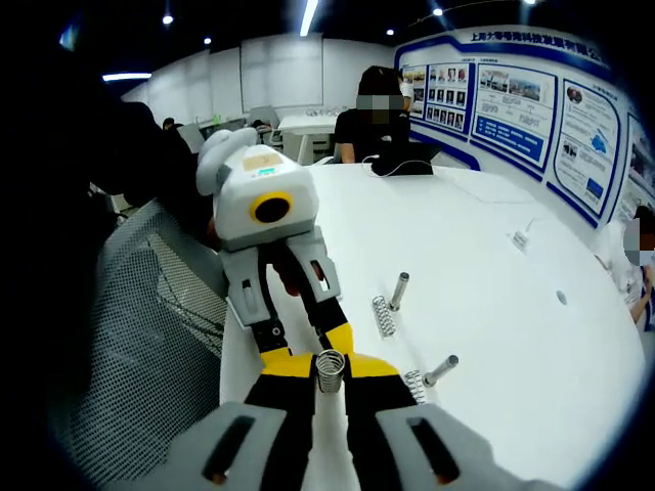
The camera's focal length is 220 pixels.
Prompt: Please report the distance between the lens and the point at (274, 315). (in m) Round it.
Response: 0.15 metres

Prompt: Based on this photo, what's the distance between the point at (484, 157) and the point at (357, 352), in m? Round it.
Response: 2.85 metres

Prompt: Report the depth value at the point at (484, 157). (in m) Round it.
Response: 1.96 metres

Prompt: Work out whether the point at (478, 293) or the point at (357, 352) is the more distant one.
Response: the point at (478, 293)

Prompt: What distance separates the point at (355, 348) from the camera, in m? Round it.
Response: 0.22 metres

